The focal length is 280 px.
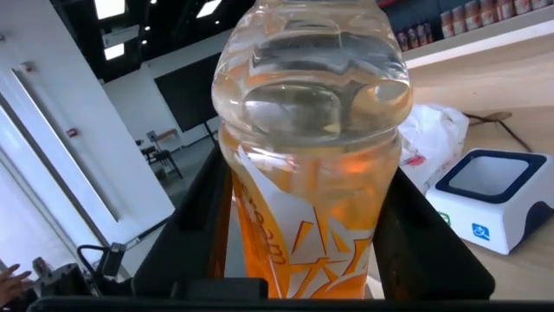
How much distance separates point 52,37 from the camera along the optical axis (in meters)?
2.472

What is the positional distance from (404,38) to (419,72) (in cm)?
131.5

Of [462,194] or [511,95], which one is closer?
[462,194]

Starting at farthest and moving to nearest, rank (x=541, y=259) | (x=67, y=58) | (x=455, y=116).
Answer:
(x=67, y=58) → (x=455, y=116) → (x=541, y=259)

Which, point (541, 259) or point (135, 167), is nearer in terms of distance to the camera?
point (541, 259)

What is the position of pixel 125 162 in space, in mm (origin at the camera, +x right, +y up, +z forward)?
(-1508, -72, 2842)

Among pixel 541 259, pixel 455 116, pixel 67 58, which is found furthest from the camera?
pixel 67 58

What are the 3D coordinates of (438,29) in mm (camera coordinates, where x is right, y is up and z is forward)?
(1081, 834, 1871)

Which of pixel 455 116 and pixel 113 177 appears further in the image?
pixel 113 177

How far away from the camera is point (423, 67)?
0.709 meters

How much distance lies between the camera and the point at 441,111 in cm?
56.3

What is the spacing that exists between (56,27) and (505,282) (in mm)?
3327

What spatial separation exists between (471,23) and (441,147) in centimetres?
161.2

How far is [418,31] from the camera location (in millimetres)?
1801

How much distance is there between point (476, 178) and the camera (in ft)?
1.158

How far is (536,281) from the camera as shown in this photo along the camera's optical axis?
27.7cm

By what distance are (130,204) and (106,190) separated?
26.1 cm

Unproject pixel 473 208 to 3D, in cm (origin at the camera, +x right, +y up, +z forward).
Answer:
(22.1, -5.9, 31.4)

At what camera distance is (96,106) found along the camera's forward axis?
2.667 m

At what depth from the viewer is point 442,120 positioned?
0.548 m

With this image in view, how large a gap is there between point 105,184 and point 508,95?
122.68 inches

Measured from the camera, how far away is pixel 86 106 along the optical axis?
8.640 feet

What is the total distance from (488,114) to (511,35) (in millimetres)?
209
